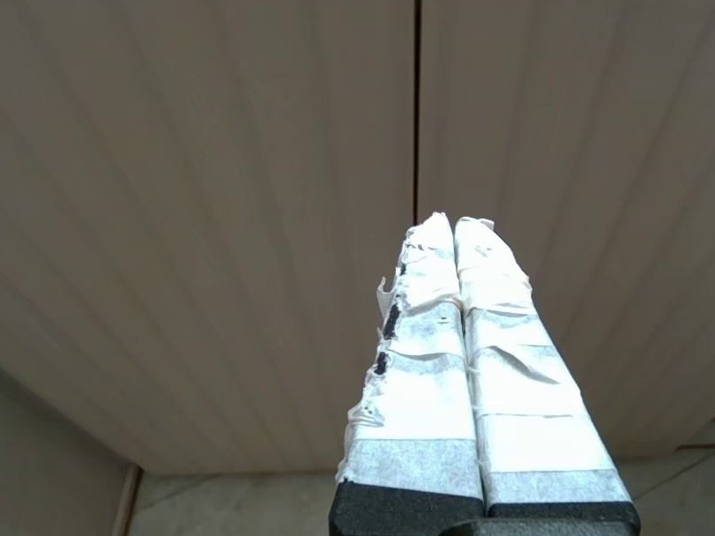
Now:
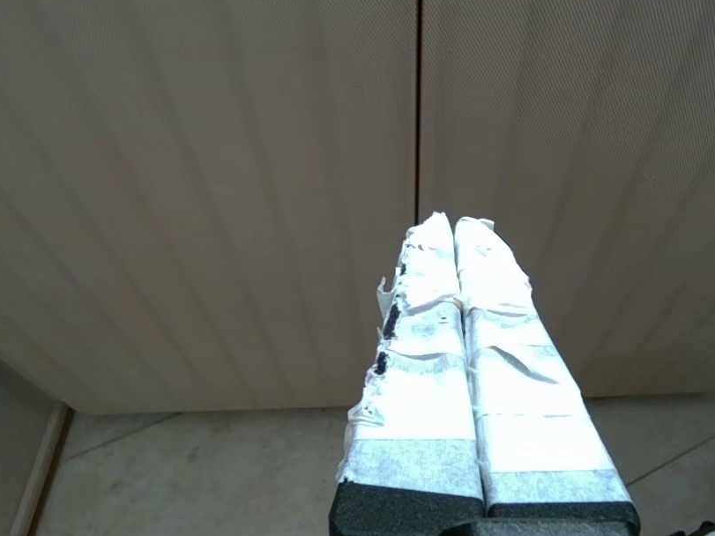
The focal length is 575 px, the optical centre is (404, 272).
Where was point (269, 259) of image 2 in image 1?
[312, 390]
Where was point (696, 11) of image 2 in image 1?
[582, 285]
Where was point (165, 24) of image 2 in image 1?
[265, 295]
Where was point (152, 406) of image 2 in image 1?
[208, 469]
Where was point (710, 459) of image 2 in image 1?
[645, 509]
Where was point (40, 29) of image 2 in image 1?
[191, 298]
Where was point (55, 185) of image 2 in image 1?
[176, 357]
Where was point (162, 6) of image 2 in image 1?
[265, 289]
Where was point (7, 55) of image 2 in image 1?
[168, 307]
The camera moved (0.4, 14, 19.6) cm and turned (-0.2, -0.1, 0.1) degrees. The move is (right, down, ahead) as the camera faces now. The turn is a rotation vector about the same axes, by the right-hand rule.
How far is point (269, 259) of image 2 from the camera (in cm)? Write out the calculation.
Match in image 1: (312, 390)
Lens distortion: small
Without the rotation = (312, 390) rotated by (0.2, 0.1, -0.1) degrees = (313, 388)
Parallax in y = 388 − 259 = 129 px
Pixels from centre = 388 − 272 = 116 px
Depth = (focal length × move down − pixels from centre × move ahead) / parallax = (575 × 14 − 116 × 19.6) / 129 = (8050 − 2273.6) / 129 = 5776.4 / 129 = 44.8 cm
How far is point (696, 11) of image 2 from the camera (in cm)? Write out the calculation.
Match in image 1: (582, 285)
Lens distortion: small
Without the rotation = (582, 285) rotated by (0.2, 0.1, -0.1) degrees = (583, 283)
Parallax in y = 283 − 11 = 272 px
Pixels from centre = 283 − 272 = 11 px
Depth = (focal length × move down − pixels from centre × move ahead) / parallax = (575 × 14 − 11 × 19.6) / 272 = (8050 − 215.6) / 272 = 7834.4 / 272 = 28.8 cm
